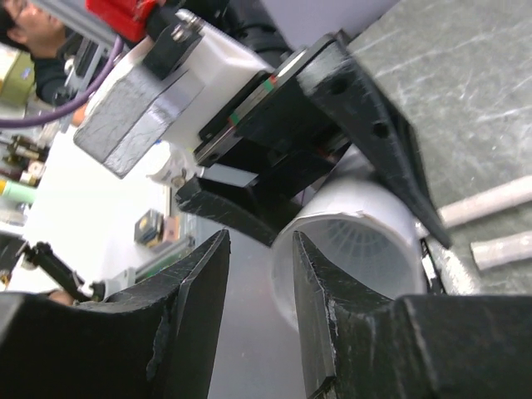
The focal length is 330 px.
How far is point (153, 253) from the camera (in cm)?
240.4
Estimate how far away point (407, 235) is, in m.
0.135
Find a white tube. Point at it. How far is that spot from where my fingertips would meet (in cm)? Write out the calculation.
Where the fingertips would meet: pixel (260, 238), depth ≈ 14.9 cm
White tube: pixel (504, 249), depth ≈ 33.7 cm
Ahead = object depth − fingertip depth = 33.7 − 14.9 = 18.8 cm
Right of the fingertips ≈ 24.8 cm
Down from the fingertips ≈ 3.6 cm
Distance = √(ahead² + right² + down²) = √(18.8² + 24.8² + 3.6²) = 31.3 cm
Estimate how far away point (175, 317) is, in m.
0.072
